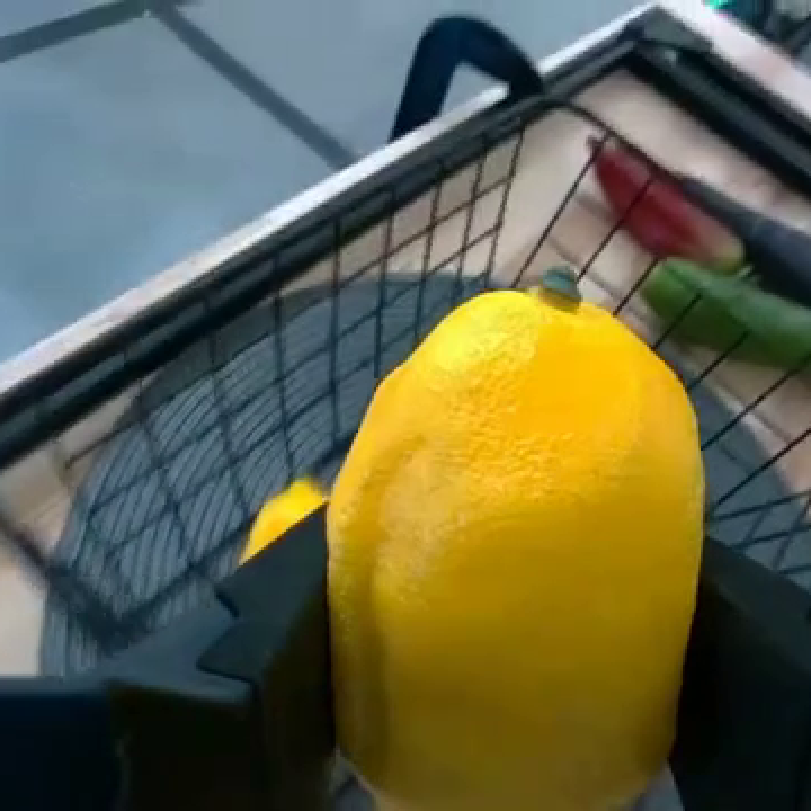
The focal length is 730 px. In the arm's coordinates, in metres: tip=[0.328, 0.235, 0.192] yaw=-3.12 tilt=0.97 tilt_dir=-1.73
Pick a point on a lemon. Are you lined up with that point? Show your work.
Lemon: at (512, 519)
Where the gripper would land if lowered straight down: (503, 539)
Gap right in the image: about -0.011 m
Gap up in the image: about -0.014 m, after correcting for the viewing angle (in raw pixels, the point is above the landing spot)
Image right, in the arm's axes = (cos(yaw), sin(yaw)) = (cos(-3.12), sin(-3.12)) = (-1.000, -0.022)
Image up, in the arm's axes = (-sin(yaw), cos(yaw)) = (0.022, -1.000)
Move = gap right * image right + gap up * image up = -0.011 * (-1.000, -0.022) + (-0.014) * (0.022, -1.000) = (0.011, 0.014) m
Goal = tip + move = (0.328, 0.235) + (0.011, 0.014) = (0.339, 0.249) m
Length of the move = sqrt(0.011^2 + 0.014^2) = 0.018 m
Lined up (within 0.02 m)? 0.018 < 0.02, so yes
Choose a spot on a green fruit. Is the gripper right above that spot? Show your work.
Green fruit: at (733, 312)
Where the gripper would land if lowered straight down: (503, 539)
Gap right in the image: about 0.207 m
Gap up in the image: about 0.236 m
Image right, in the arm's axes = (cos(yaw), sin(yaw)) = (cos(-3.12), sin(-3.12)) = (-1.000, -0.022)
Image up, in the arm's axes = (-sin(yaw), cos(yaw)) = (0.022, -1.000)
Move = gap right * image right + gap up * image up = 0.207 * (-1.000, -0.022) + 0.236 * (0.022, -1.000) = (-0.202, -0.241) m
Goal = tip + move = (0.328, 0.235) + (-0.202, -0.241) = (0.126, -0.006) m
Length of the move = sqrt((-0.202)^2 + (-0.241)^2) = 0.314 m
Lined up (within 0.02 m)? 0.314 >= 0.02, so no
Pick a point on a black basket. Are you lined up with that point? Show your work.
Black basket: at (253, 370)
Where the gripper would land if lowered straight down: (503, 539)
Gap right in the image: about -0.051 m
Gap up in the image: about 0.167 m
Image right, in the arm's axes = (cos(yaw), sin(yaw)) = (cos(-3.12), sin(-3.12)) = (-1.000, -0.022)
Image up, in the arm's axes = (-sin(yaw), cos(yaw)) = (0.022, -1.000)
Move = gap right * image right + gap up * image up = -0.051 * (-1.000, -0.022) + 0.167 * (0.022, -1.000) = (0.055, -0.166) m
Goal = tip + move = (0.328, 0.235) + (0.055, -0.166) = (0.383, 0.069) m
Length of the move = sqrt(0.055^2 + (-0.166)^2) = 0.175 m
Lined up (within 0.02 m)? 0.175 >= 0.02, so no
